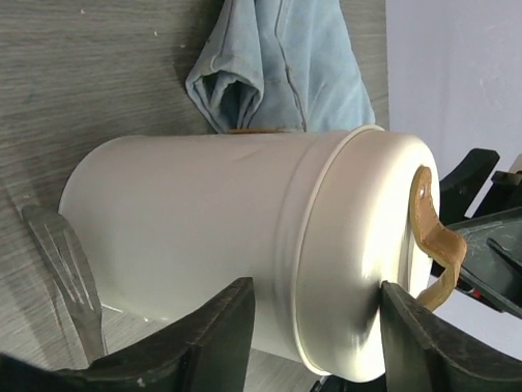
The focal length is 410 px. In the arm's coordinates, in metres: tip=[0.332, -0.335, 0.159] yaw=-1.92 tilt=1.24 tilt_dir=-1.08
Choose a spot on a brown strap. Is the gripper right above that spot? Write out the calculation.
Brown strap: pixel (440, 244)
Where the gripper would land: (76, 258)
Offset right in the picture ≈ 0.032 m
Offset up in the picture ≈ 0.016 m
Picture right, in the arm's axes = (cos(yaw), sin(yaw)) = (cos(-1.92), sin(-1.92)) = (-0.342, -0.940)
Picture up, in the arm's axes = (-sin(yaw), cos(yaw)) = (0.940, -0.342)
Move = offset right × picture right + offset up × picture up = 0.032 × (-0.342, -0.940) + 0.016 × (0.940, -0.342) = (0.004, -0.036) m
Target = tip + move = (0.332, -0.335) + (0.004, -0.036) = (0.336, -0.371) m
Length of the move = √(0.004² + (-0.036)²) = 0.036 m
Lined up (within 0.02 m)? 0.036 ≥ 0.02, so no
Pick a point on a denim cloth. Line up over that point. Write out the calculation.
Denim cloth: pixel (274, 67)
Where the gripper would land: (76, 258)
Offset right in the picture ≈ 0.115 m
Offset up in the picture ≈ 0.123 m
Picture right, in the arm's axes = (cos(yaw), sin(yaw)) = (cos(-1.92), sin(-1.92)) = (-0.342, -0.940)
Picture up, in the arm's axes = (-sin(yaw), cos(yaw)) = (0.940, -0.342)
Move = offset right × picture right + offset up × picture up = 0.115 × (-0.342, -0.940) + 0.123 × (0.940, -0.342) = (0.076, -0.150) m
Target = tip + move = (0.332, -0.335) + (0.076, -0.150) = (0.408, -0.485) m
Length of the move = √(0.076² + (-0.150)²) = 0.168 m
Lined up to begin with (within 0.02 m)? 0.168 ≥ 0.02, so no
